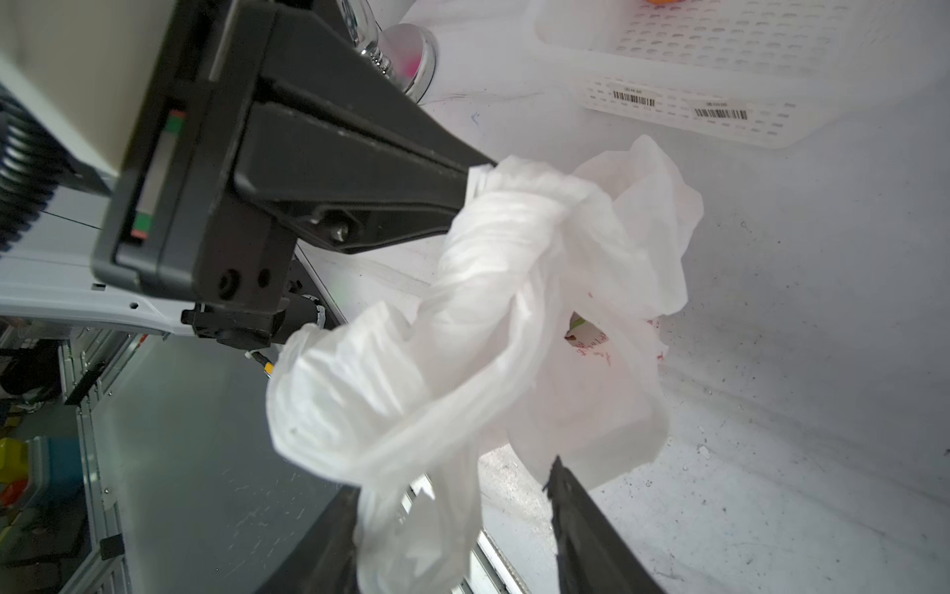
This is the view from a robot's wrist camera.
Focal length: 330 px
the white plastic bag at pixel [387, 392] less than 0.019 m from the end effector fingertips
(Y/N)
N.
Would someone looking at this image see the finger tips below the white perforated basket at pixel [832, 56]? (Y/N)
Y.
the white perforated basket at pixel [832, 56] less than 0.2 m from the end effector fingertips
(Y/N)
N.
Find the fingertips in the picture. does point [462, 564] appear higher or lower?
Lower.
